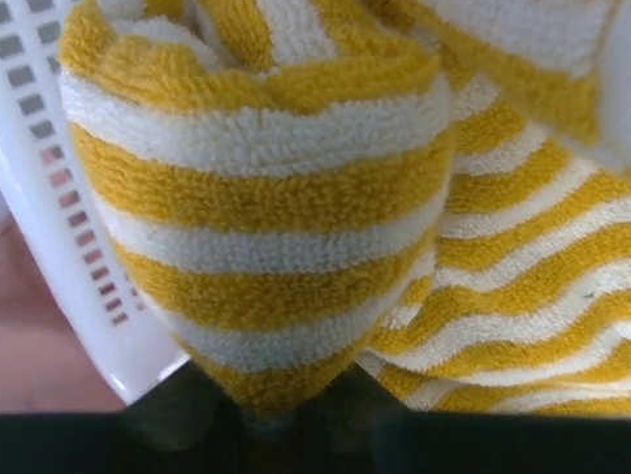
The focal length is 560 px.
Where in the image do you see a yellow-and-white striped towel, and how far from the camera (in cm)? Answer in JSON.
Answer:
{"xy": [277, 192], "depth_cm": 7.1}

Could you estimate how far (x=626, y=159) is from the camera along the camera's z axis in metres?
0.084

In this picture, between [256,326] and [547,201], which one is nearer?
[256,326]

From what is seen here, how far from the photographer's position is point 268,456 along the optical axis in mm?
94

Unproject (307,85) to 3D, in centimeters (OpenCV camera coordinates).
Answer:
(-0.1, -1.9, 7.1)

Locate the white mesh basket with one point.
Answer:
[24,126]

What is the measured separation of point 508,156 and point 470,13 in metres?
0.034

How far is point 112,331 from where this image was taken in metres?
0.264

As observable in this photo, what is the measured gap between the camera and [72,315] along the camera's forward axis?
0.822 feet

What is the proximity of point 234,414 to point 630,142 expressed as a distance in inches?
2.74

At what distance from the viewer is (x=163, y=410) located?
0.075 meters

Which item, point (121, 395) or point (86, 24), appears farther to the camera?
point (121, 395)

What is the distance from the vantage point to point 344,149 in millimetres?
71

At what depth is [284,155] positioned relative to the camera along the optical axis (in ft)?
0.229

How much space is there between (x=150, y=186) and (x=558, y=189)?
3.05 inches

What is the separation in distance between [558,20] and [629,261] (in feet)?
0.204

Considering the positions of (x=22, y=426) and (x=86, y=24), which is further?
(x=86, y=24)

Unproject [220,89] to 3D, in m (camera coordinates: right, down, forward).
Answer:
(-0.012, -0.018, 0.069)

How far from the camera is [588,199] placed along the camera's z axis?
0.111 m
